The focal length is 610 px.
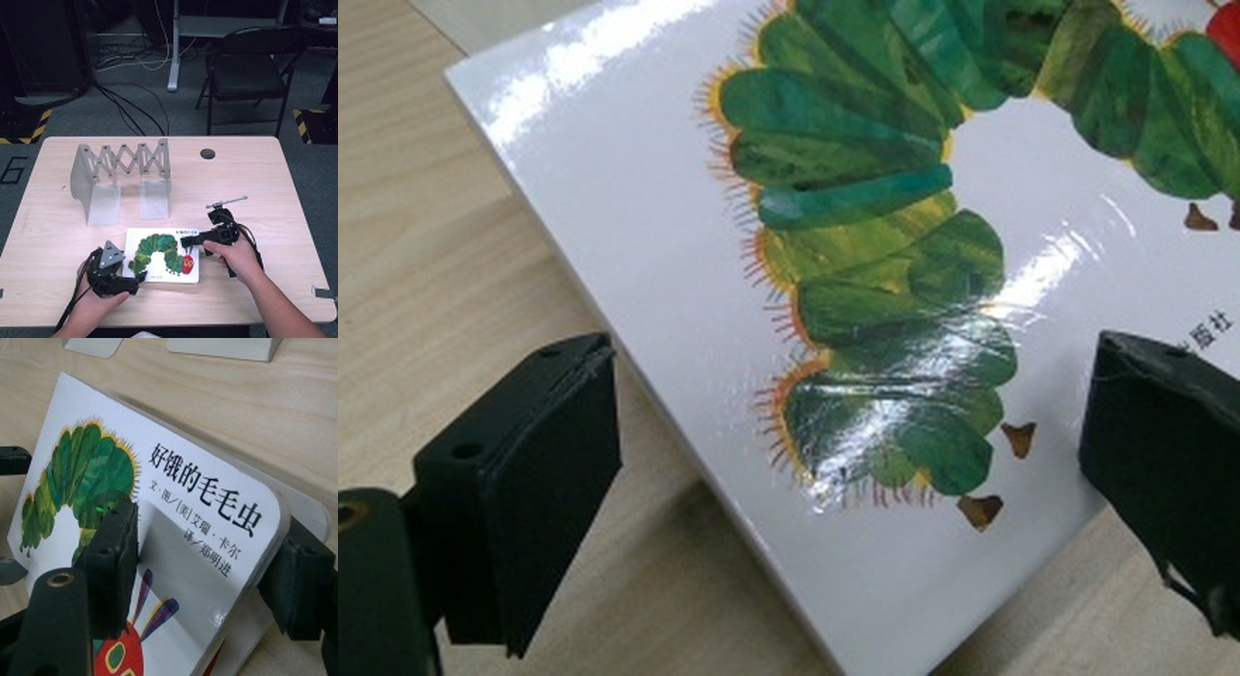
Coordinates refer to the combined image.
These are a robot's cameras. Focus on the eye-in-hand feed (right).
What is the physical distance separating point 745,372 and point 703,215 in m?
0.027

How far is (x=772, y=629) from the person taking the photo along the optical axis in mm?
99

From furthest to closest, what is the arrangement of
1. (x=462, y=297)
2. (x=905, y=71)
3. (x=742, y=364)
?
(x=462, y=297), (x=905, y=71), (x=742, y=364)

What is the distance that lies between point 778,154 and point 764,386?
0.040 meters

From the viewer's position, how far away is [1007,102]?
10.7 centimetres

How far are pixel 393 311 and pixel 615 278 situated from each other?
70 mm

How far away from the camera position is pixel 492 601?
6.3 cm

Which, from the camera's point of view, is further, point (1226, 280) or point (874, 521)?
point (1226, 280)

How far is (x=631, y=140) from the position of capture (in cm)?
9.9

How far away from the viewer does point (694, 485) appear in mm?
112

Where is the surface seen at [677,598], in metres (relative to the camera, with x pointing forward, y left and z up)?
(0.101, 0.018, -0.043)

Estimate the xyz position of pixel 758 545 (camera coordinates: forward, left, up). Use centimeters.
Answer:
(7.9, 0.4, -2.7)

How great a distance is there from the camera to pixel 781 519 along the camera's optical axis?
3.13 inches

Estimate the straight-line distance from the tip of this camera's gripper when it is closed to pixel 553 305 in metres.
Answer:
0.067

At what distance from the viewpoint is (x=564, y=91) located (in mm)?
102

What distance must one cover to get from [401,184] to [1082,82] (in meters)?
0.154

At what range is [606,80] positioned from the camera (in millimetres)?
103

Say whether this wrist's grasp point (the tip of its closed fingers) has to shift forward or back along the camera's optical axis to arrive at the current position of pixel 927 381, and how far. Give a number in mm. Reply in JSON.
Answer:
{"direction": "back", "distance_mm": 25}

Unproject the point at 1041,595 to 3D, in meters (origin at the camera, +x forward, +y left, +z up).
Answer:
(0.102, -0.043, -0.044)

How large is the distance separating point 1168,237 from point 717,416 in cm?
8.0

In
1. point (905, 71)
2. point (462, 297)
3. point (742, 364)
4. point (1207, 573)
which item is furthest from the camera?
point (462, 297)

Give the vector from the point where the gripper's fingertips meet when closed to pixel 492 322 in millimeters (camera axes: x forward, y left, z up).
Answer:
(17, 75, 10)

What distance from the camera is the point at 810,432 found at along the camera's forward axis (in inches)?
3.29

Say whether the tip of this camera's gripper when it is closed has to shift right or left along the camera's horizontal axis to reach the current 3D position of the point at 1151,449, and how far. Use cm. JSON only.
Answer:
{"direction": "right", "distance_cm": 3.2}

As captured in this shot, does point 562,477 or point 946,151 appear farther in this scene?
point 946,151

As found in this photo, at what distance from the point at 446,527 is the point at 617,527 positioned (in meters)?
0.048

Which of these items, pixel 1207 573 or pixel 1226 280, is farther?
pixel 1226 280
